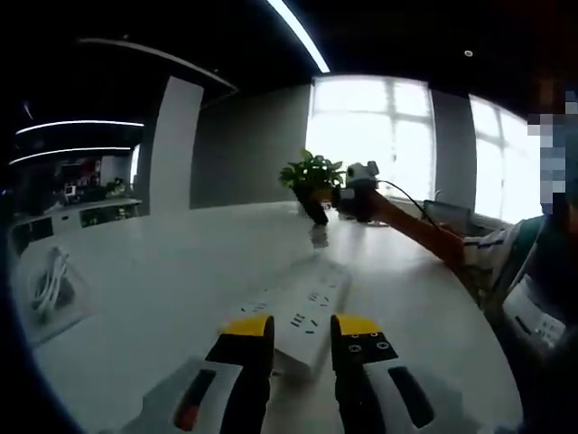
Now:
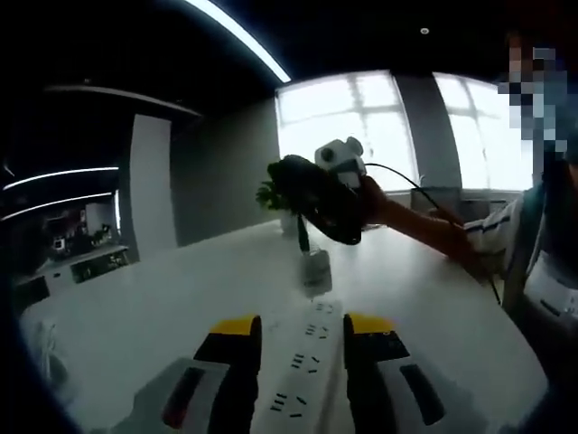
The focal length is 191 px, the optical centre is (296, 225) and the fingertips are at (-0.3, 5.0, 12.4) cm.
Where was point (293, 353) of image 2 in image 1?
[294, 313]
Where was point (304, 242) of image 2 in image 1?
[320, 218]
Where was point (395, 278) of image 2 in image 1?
[391, 269]
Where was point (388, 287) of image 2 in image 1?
[384, 275]
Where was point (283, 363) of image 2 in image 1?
[285, 319]
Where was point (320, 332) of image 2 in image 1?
[319, 300]
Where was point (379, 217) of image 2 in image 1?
[387, 219]
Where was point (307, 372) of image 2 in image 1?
[305, 333]
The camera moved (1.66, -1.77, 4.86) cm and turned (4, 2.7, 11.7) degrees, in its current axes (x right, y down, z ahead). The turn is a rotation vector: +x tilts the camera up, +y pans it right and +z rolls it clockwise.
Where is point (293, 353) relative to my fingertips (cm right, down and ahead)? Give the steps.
In image 1: (294, 313)
Lens distortion: too large to triangulate
Estimated depth ≈ 17.3 cm
Right of the camera ≈ -0.4 cm
Down from the camera ≈ 13.9 cm
Offset = (right, down, depth) - fingertips = (-0.4, 13.9, 17.3) - (-0.3, 5.0, 12.4) = (-0.1, 8.9, 4.9) cm
Is that point where the fingertips would close? no
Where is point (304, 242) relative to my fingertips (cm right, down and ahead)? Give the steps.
In image 1: (320, 218)
Lens distortion: too large to triangulate
Estimated depth ≈ 21.3 cm
Right of the camera = (x - centre x) * depth / focal length = (304 - 296) * 21.3 / 191 = 0.9 cm
Down from the camera = (y - centre y) * depth / focal length = (242 - 225) * 21.3 / 191 = 1.9 cm
Offset = (right, down, depth) - fingertips = (0.9, 1.9, 21.3) - (-0.3, 5.0, 12.4) = (1.2, -3.1, 8.9) cm
Is that point where the fingertips would close? no
